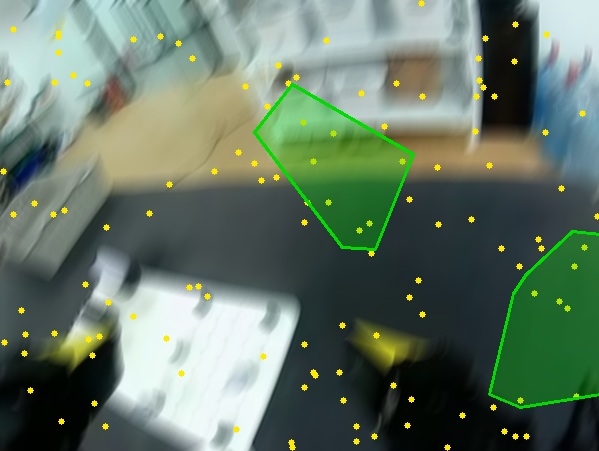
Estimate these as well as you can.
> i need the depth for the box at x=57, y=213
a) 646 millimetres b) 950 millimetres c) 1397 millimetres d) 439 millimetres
d)
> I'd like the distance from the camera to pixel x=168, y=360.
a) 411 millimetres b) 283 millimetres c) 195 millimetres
b)
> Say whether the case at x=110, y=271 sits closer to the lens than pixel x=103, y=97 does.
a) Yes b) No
a)
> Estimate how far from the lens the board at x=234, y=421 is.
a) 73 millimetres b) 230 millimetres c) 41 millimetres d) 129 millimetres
b)
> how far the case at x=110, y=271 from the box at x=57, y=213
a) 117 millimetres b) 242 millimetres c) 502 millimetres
b)
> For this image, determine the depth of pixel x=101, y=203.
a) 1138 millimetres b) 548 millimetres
b)
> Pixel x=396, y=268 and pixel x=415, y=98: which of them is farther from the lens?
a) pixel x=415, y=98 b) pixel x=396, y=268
a)
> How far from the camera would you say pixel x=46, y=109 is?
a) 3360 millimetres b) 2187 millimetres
a)
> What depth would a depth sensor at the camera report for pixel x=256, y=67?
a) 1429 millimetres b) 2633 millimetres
a)
